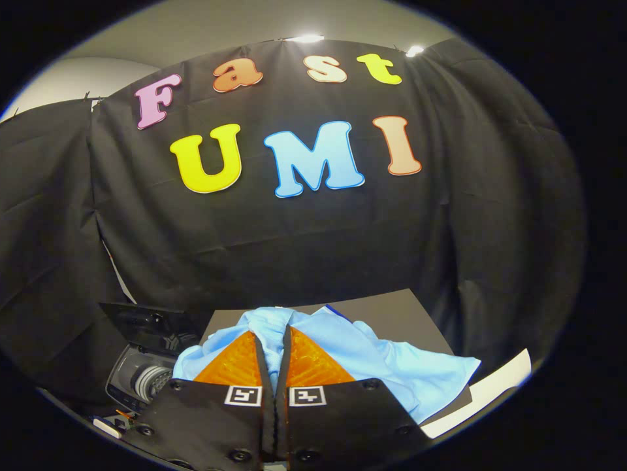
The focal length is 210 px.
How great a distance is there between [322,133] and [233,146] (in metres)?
0.37

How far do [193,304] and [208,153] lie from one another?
835mm

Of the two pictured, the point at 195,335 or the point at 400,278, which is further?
the point at 400,278

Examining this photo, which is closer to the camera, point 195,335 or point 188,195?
point 195,335

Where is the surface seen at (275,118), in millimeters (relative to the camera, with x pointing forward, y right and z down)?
(748, -135, -552)

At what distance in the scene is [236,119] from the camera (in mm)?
743

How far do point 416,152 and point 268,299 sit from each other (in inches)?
40.33

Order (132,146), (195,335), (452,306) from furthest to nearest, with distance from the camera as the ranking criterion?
(452,306) → (132,146) → (195,335)

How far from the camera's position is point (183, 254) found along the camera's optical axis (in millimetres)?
845

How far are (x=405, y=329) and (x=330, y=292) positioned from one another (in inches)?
28.33

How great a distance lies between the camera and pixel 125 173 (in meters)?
0.66

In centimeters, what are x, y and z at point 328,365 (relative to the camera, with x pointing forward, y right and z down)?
(8.8, 1.1, 7.3)

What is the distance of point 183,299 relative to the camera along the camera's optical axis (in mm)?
877

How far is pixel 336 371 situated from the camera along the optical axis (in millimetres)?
83

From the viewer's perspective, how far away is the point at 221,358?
86mm

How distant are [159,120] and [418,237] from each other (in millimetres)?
1375

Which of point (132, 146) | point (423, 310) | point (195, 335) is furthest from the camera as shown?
point (132, 146)

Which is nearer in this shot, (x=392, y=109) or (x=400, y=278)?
(x=392, y=109)

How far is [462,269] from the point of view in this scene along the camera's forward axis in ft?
2.61

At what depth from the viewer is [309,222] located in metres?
0.88

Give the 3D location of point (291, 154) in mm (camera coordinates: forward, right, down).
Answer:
(797, -77, -373)

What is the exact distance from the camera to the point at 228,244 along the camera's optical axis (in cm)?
88.0

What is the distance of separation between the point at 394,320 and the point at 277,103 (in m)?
0.93
